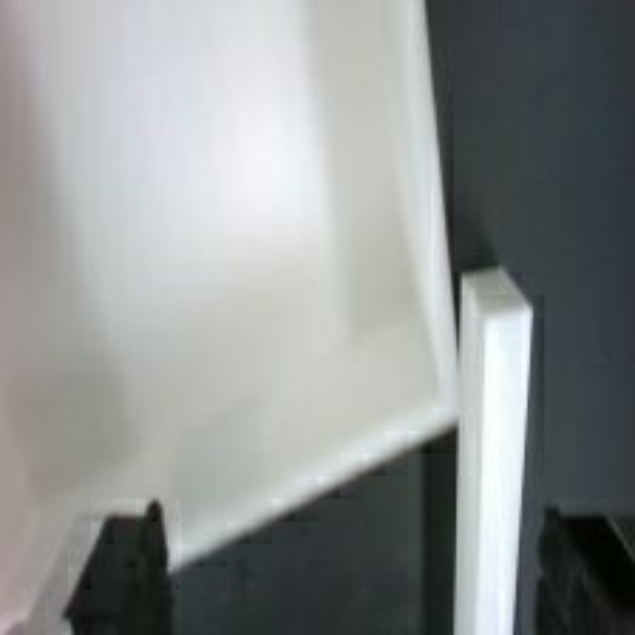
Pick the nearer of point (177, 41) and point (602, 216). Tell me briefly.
It looks like point (177, 41) is nearer.
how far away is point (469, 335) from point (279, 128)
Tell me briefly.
Close to 10.5cm.
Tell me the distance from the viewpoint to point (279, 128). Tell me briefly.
It's roughly 19.9cm from the lens.
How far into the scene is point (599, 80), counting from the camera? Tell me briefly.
Depth: 20.5cm.
